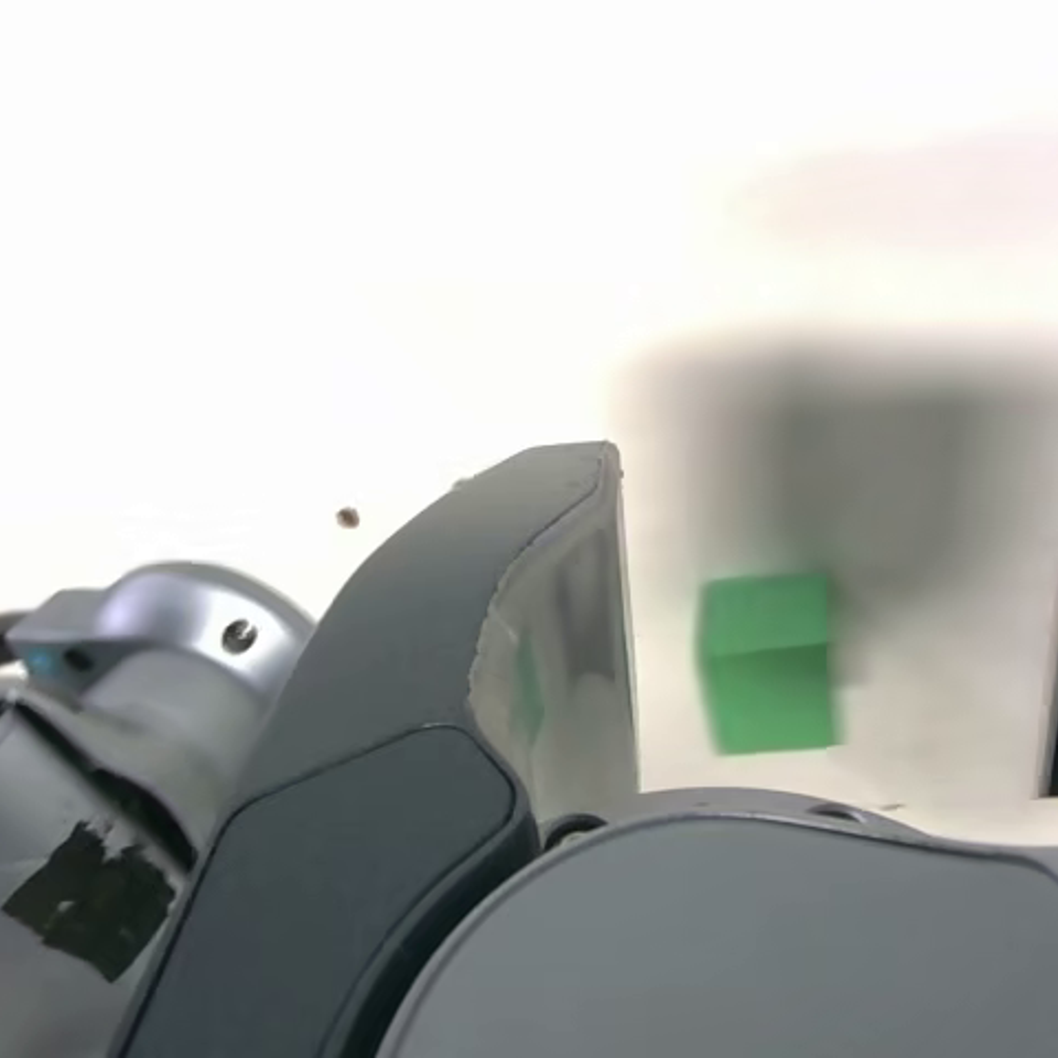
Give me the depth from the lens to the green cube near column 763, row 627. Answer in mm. about 256 mm
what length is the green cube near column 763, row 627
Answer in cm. about 5.3 cm
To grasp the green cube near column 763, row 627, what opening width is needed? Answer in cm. about 3.7 cm
